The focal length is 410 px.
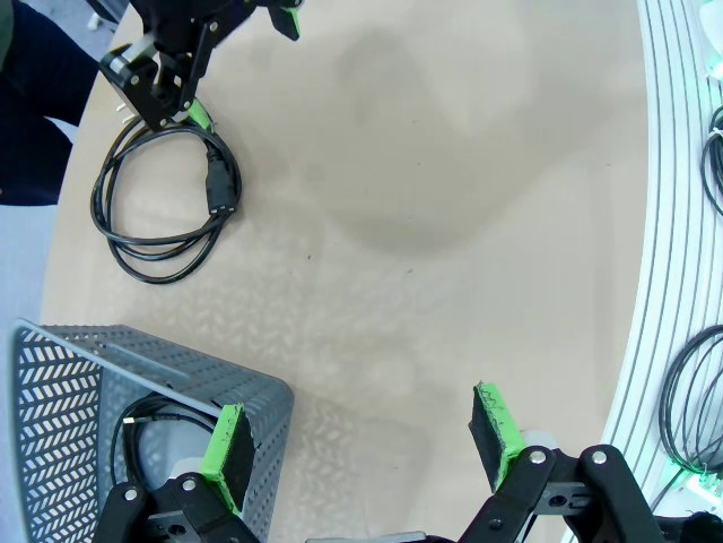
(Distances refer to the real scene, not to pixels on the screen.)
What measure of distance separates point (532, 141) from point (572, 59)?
106 mm

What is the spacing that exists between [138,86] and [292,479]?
328mm

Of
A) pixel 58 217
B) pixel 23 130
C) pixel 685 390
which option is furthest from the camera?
pixel 23 130

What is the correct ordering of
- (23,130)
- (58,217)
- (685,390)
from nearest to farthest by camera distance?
(685,390) < (58,217) < (23,130)

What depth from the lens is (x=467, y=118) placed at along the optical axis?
1.070 ft

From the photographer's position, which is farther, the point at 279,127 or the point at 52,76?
the point at 52,76

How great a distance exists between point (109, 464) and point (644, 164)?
0.62 metres

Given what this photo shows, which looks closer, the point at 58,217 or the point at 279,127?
the point at 279,127

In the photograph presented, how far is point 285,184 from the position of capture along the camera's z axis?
34.0cm

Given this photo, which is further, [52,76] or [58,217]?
[52,76]

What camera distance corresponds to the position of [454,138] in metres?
0.33

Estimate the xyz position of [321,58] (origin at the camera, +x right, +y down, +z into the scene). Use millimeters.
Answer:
(-36, -201, 340)

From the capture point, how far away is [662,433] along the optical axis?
0.990 ft

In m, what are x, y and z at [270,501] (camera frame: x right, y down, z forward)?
(-0.079, 0.197, 0.316)

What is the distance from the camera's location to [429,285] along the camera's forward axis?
32.7cm

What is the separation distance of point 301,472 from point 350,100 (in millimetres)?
332

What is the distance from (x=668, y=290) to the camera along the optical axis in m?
0.31

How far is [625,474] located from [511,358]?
0.25m

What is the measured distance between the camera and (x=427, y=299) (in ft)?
1.07

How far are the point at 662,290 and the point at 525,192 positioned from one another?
0.539 ft

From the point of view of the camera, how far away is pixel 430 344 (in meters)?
0.33

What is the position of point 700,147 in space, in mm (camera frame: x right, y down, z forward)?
(352, -133, 301)

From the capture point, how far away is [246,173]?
344 millimetres
